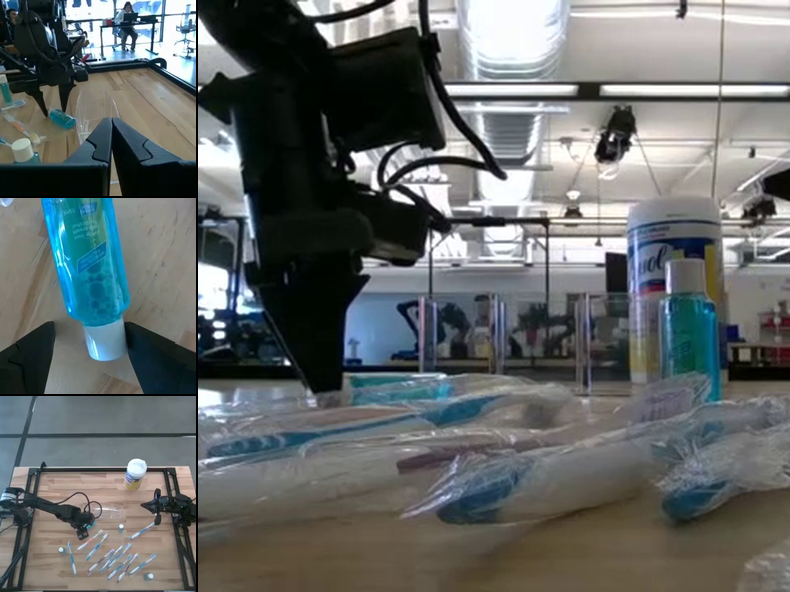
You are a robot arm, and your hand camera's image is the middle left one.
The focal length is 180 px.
Input: What left-right shift would put the TCP in line with the blue tube @ x=89, y=269?
Output: 0.2 cm to the left.
Input: what depth is the blue tube @ x=89, y=269 at
Output: 8.9 cm.
Input: How far above or below the gripper's pointing line is the blue tube @ x=89, y=269 in the wrist camera image?
Output: 3.9 cm up.
